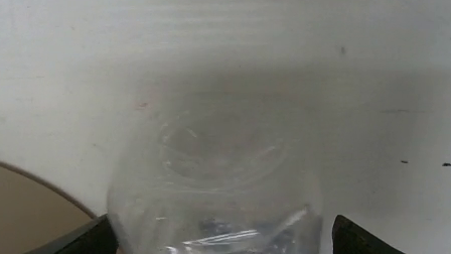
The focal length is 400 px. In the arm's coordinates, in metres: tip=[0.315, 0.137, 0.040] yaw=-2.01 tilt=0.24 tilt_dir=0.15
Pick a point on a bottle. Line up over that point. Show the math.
Bottle: pixel (226, 151)
Spot straight below the gripper: (224, 224)
Offset right in the picture: about -0.002 m
Offset up in the picture: about 0.017 m
Picture right, in the arm's axes = (cos(yaw), sin(yaw)) = (cos(-2.01), sin(-2.01)) = (-0.425, -0.905)
Picture up, in the arm's axes = (-sin(yaw), cos(yaw)) = (0.905, -0.425)
Move = offset right * picture right + offset up * picture up = -0.002 * (-0.425, -0.905) + 0.017 * (0.905, -0.425) = (0.016, -0.005) m
Target = tip + move = (0.315, 0.137) + (0.016, -0.005) = (0.331, 0.132) m
Length of the move = sqrt(0.016^2 + (-0.005)^2) = 0.017 m
Lined up before the move (within 0.02 m)? 0.017 < 0.02, so yes
